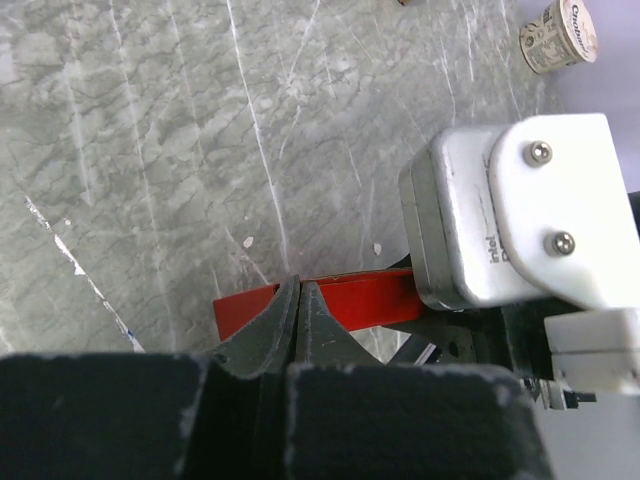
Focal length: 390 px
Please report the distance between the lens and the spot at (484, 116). 16.5 in
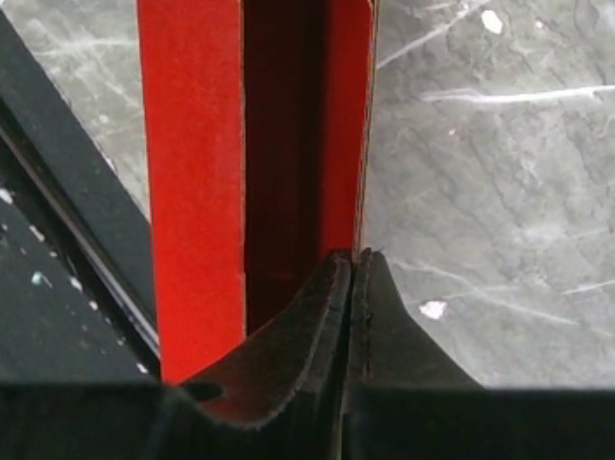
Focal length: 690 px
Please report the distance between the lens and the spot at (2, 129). 9.2 in
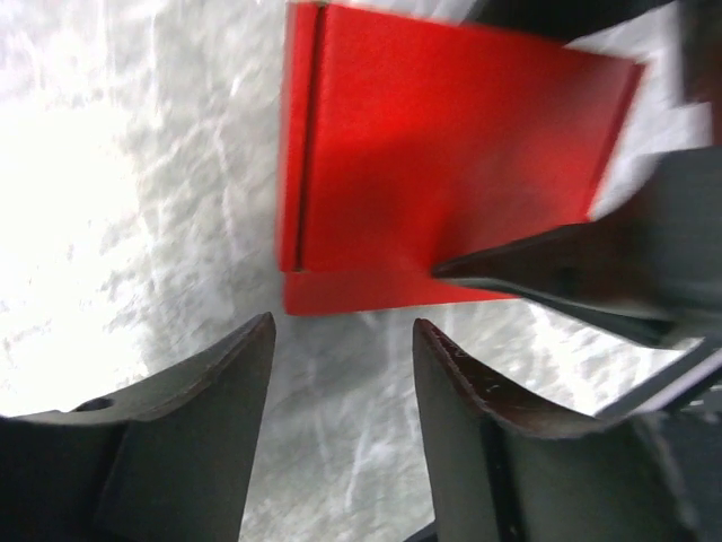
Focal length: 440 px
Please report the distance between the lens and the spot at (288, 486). 7.2 in
